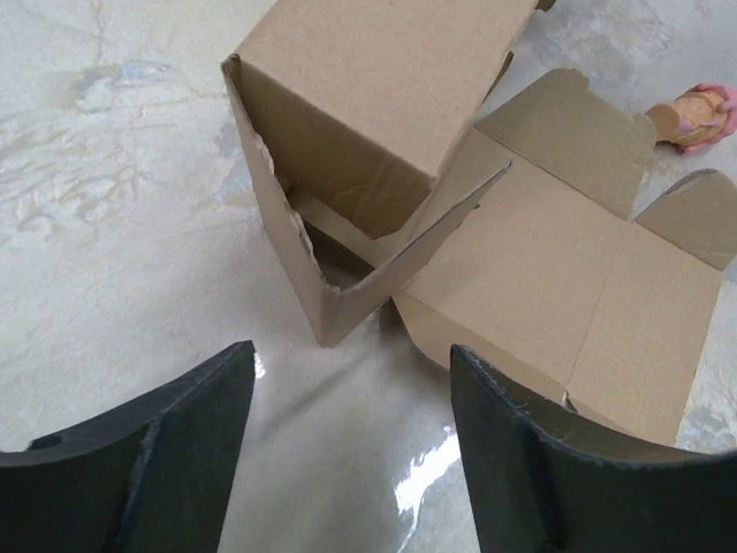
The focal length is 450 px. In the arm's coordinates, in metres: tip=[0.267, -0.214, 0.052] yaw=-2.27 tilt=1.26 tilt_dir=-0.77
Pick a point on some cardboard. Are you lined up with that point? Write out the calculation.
Cardboard: at (364, 92)
Spot straight below the gripper: (333, 378)
Error right in the picture ≈ -0.007 m (measured in the arm's xy plane; from this camera angle, the point appears right of the landing spot)
Error up in the picture ≈ 0.054 m
Picture right, in the arm's axes = (cos(yaw), sin(yaw)) = (cos(-2.27), sin(-2.27)) = (-0.644, -0.765)
Picture up, in the arm's axes = (-sin(yaw), cos(yaw)) = (0.765, -0.644)
Move = error right * picture right + error up * picture up = -0.007 * (-0.644, -0.765) + 0.054 * (0.765, -0.644) = (0.046, -0.029) m
New position = tip + move = (0.267, -0.214) + (0.046, -0.029) = (0.313, -0.243) m
Length of the move = sqrt(0.046^2 + (-0.029)^2) = 0.054 m
Lined up (within 0.02 m)? 0.054 >= 0.02, so no
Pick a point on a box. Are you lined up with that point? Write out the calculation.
Box: at (587, 302)
Spot straight below the gripper: (333, 378)
Error right in the picture ≈ 0.131 m
Error up in the picture ≈ 0.043 m
Picture right, in the arm's axes = (cos(yaw), sin(yaw)) = (cos(-2.27), sin(-2.27)) = (-0.644, -0.765)
Picture up, in the arm's axes = (-sin(yaw), cos(yaw)) = (0.765, -0.644)
Move = error right * picture right + error up * picture up = 0.131 * (-0.644, -0.765) + 0.043 * (0.765, -0.644) = (-0.051, -0.128) m
New position = tip + move = (0.267, -0.214) + (-0.051, -0.128) = (0.216, -0.342) m
Length of the move = sqrt((-0.051)^2 + (-0.128)^2) = 0.138 m
Lined up (within 0.02 m)? 0.138 >= 0.02, so no
